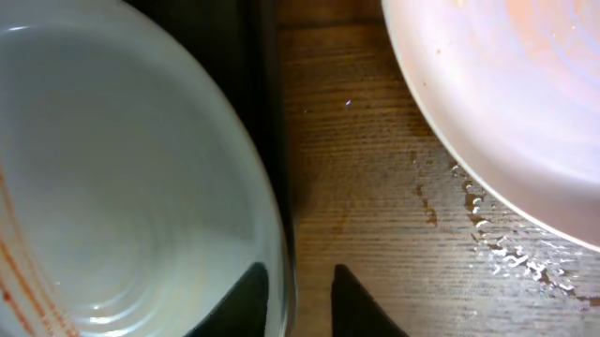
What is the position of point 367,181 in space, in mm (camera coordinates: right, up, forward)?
(25, -5, 108)

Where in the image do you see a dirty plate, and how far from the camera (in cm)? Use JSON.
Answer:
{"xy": [123, 168], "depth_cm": 11.8}

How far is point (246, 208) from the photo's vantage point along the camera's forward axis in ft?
0.372

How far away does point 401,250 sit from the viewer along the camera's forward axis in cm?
11.3

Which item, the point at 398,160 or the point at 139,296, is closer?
the point at 398,160

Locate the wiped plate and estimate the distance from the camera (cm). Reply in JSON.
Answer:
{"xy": [506, 104], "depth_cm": 9.1}

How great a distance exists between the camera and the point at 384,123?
102 mm

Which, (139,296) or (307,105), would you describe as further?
(139,296)

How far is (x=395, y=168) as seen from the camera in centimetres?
10.5

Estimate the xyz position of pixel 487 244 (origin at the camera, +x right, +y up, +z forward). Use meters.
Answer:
(0.068, -0.028, 0.107)

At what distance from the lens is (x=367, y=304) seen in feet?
0.217

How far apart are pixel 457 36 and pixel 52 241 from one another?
177mm

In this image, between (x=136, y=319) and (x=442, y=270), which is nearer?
(x=442, y=270)

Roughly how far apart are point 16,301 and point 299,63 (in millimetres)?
168

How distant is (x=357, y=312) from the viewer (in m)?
0.063

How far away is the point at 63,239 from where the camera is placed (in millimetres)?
132

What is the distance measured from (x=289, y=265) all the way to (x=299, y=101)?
6.3cm

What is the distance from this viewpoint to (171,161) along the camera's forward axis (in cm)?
11.4

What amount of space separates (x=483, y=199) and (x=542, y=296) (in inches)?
1.72
